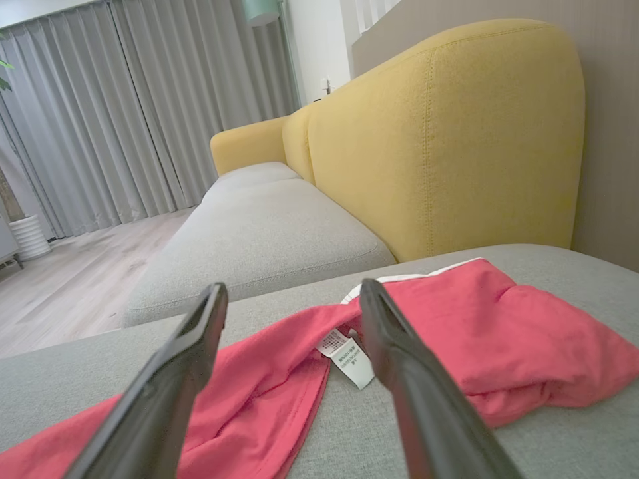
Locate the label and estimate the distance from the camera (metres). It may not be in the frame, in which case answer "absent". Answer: x=348, y=352, 0.26m
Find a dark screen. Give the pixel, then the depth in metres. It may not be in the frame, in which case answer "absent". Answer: absent
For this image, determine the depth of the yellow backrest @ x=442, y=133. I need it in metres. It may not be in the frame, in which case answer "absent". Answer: Approx. 0.54m.
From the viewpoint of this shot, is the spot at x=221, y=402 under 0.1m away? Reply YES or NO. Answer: NO.
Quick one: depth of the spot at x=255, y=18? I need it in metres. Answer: Approx. 2.84m.
